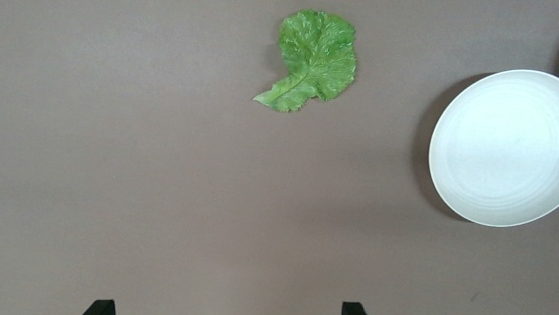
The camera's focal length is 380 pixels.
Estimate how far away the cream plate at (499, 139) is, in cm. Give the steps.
Actual span ≈ 22.1 cm
Opposite edges: (497, 73), (497, 226)
Apparent span = 226 - 73 = 153 px
Distance from the camera = focal length · actual span / apparent span = 380 · 22.1 / 153 = 54.9 cm
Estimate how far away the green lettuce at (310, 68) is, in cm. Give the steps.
Actual span ≈ 14.1 cm
Opposite edges: (296, 109), (331, 15)
Apparent span = √((331 - 296)² + (109 - 15)²) = 100 px
Distance from the camera = focal length · actual span / apparent span = 380 · 14.1 / 100 = 53.6 cm
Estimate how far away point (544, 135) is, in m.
0.551
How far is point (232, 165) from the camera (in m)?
0.605
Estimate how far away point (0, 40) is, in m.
0.585
